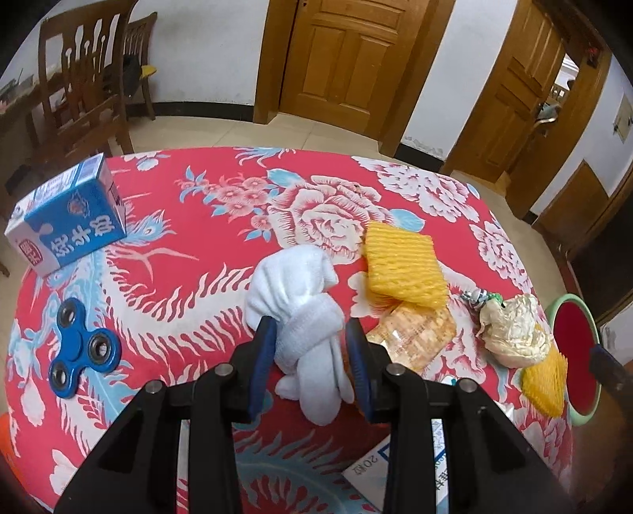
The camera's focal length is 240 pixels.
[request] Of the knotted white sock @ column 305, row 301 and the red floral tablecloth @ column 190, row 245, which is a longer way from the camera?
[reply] The red floral tablecloth
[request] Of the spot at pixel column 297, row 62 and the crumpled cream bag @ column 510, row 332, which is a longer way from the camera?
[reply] The spot at pixel column 297, row 62
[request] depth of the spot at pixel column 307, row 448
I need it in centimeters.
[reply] 10.3 cm
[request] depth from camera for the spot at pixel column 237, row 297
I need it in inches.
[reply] 5.8 in
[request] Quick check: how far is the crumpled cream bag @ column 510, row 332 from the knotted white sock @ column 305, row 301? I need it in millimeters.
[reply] 149 mm
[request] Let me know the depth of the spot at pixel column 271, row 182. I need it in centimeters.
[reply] 22.0 cm
